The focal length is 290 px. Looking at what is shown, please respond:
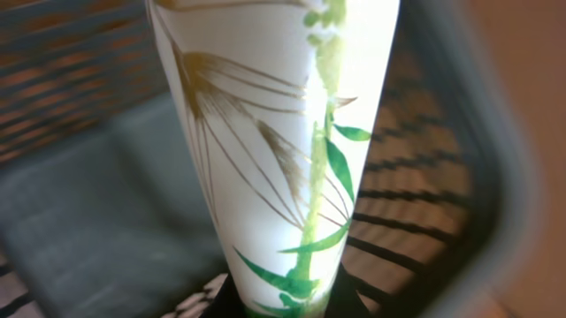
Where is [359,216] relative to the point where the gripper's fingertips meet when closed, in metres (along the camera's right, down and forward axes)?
(0.082, 0.027, 0.212)

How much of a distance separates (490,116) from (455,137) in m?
0.028

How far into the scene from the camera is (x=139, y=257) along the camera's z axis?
1.109 ft

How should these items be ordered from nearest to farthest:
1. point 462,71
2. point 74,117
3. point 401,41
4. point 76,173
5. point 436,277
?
point 436,277 → point 462,71 → point 401,41 → point 74,117 → point 76,173

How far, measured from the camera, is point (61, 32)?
201mm

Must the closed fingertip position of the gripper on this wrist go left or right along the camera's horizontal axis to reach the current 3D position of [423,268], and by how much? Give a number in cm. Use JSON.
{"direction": "right", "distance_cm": 9.9}

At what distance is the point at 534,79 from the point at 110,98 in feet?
1.528

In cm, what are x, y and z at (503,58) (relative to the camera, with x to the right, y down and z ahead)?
(26.0, -12.0, 33.6)

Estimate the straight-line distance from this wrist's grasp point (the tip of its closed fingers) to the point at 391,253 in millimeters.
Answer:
168

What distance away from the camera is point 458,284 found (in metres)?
0.180

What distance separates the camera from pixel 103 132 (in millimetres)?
336

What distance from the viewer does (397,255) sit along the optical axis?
22.6 centimetres

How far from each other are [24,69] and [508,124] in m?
0.359

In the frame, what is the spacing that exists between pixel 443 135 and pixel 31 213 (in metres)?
0.418

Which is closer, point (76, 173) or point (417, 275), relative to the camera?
point (417, 275)

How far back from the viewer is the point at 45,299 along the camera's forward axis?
0.298 m

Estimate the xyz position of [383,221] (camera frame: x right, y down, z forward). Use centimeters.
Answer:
(9.5, 5.9, 27.5)

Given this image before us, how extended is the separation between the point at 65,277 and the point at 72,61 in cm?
23.5

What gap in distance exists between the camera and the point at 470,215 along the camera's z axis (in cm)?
21.4

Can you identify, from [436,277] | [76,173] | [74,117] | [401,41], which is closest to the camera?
[436,277]

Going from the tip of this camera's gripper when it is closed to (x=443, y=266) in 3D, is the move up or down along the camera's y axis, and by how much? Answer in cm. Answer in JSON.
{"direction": "down", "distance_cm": 3.9}

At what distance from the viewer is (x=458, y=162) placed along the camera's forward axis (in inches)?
9.06

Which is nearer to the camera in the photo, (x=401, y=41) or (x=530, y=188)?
(x=530, y=188)

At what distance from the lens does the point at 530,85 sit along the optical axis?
0.328 metres

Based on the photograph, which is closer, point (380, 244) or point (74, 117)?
point (380, 244)

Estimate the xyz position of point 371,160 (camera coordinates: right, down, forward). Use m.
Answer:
(0.098, 0.000, 0.321)

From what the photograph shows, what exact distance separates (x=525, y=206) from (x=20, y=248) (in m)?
0.460
